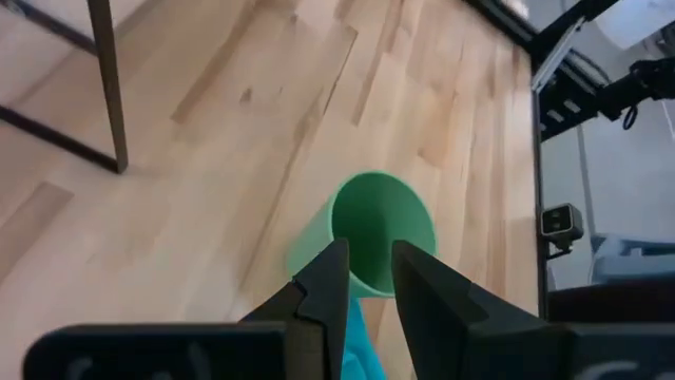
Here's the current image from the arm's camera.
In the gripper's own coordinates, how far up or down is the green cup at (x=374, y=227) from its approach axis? It's 6.6 cm down.
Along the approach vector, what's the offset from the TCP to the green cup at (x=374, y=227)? Still 15.7 cm.
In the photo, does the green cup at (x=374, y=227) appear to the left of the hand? nope
